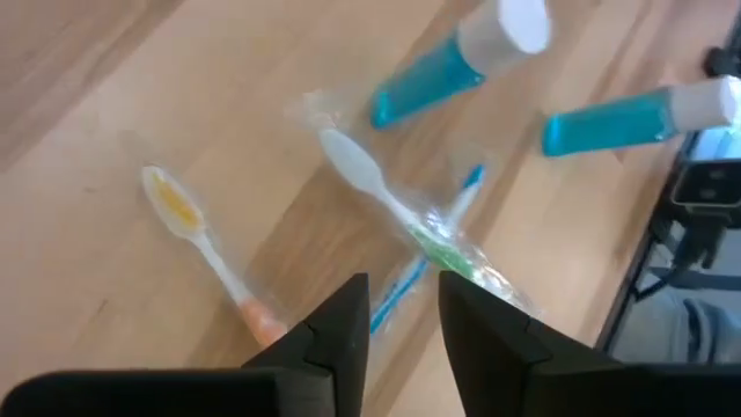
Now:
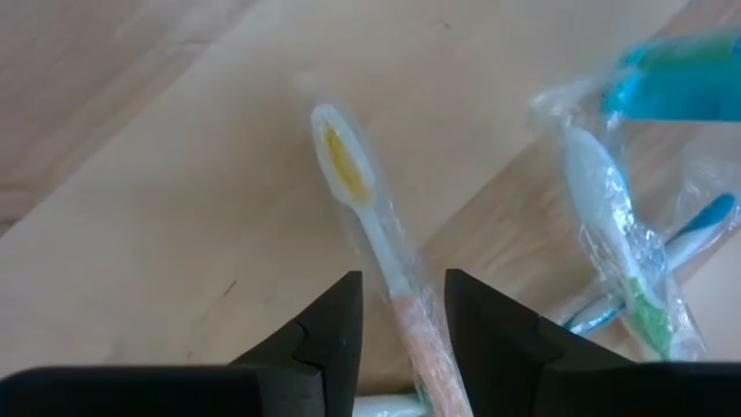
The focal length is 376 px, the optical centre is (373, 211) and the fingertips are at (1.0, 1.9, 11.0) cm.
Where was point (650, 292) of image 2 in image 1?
[434, 236]
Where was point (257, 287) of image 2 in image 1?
[128, 300]
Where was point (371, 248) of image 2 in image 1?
[209, 264]
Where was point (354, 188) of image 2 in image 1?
[189, 219]
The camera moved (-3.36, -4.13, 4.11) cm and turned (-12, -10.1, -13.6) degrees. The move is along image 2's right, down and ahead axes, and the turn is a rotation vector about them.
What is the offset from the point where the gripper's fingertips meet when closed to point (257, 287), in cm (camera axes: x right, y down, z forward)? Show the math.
In image 1: (128, 300)
Lens distortion: small
Without the rotation = (128, 300) rotated by (12, 10.1, 13.6) degrees = (212, 170)
Parallax in y = 170 - 287 = -117 px
Pixels from centre = 170 - 211 = -41 px
Depth = (focal length × move down - pixels from centre × move ahead) / parallax = (376 × (-4.13) - (-41) × 4.11) / (-117) = (-1552.88 - (-168.51)) / (-117) = -1384.37 / (-117) = 11.8 cm
Right of the camera = (x - centre x) × depth / focal length = (257 - 373) × 11.8 / 376 = -3.6 cm
Down from the camera = (y - centre y) × depth / focal length = (287 - 211) × 11.8 / 376 = 2.4 cm
Offset = (right, down, depth) - fingertips = (-3.6, 2.4, 11.8) - (1.0, 1.9, 11.0) = (-4.6, 0.5, 0.8) cm
If I closed now, would that point be between the fingertips? maybe
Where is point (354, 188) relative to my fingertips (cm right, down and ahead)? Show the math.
In image 1: (189, 219)
Lens distortion: small
Without the rotation = (189, 219) rotated by (12, 10.1, 13.6) degrees = (273, 107)
Parallax in x = 273 - 354 = -81 px
Pixels from centre = 273 - 373 = -100 px
Depth = (focal length × move right - pixels from centre × move ahead) / parallax = (376 × (-3.36) - (-100) × 4.11) / (-81) = (-1263.36 - (-411)) / (-81) = -852.36 / (-81) = 10.5 cm
Right of the camera = (x - centre x) × depth / focal length = (354 - 373) × 10.5 / 376 = -0.5 cm
Down from the camera = (y - centre y) × depth / focal length = (188 - 211) × 10.5 / 376 = -0.6 cm
Offset = (right, down, depth) - fingertips = (-0.5, -0.6, 10.5) - (1.0, 1.9, 11.0) = (-1.5, -2.5, -0.5) cm
If I closed now, would that point be between the fingertips? no
